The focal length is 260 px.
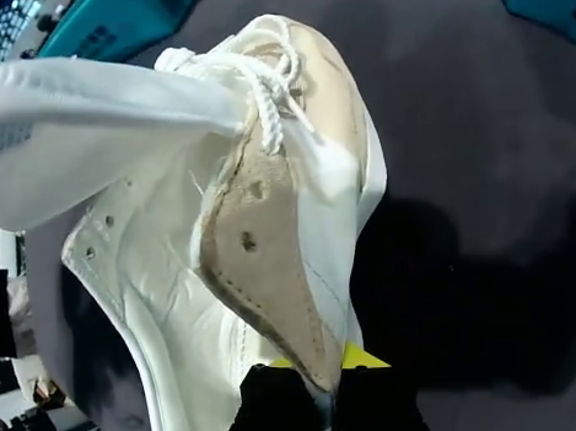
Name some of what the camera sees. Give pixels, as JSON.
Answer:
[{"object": "shoe", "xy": [227, 251]}, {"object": "white tongue", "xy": [68, 129]}, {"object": "laces", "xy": [270, 96]}]

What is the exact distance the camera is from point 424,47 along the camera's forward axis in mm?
165

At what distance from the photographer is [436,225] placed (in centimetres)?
15.1

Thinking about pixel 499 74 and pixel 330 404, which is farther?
pixel 499 74

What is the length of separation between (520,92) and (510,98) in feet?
0.057

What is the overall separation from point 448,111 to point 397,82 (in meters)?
0.045

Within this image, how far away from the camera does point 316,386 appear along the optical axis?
0.231 feet

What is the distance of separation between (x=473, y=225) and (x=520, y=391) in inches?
6.01

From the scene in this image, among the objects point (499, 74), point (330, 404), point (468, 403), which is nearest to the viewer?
point (330, 404)

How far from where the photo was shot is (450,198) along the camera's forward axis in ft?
0.489

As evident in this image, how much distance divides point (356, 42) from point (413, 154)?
116mm

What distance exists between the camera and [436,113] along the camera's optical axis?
6.20 inches

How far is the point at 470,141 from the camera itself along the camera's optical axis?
0.484 feet

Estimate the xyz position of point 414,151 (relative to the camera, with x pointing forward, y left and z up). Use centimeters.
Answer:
(16.0, -8.5, 4.7)

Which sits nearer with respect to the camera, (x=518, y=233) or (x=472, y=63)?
(x=518, y=233)

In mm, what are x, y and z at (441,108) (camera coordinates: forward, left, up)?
(157, -109, 84)

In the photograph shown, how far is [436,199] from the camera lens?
5.99 inches

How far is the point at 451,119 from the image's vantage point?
0.504 ft
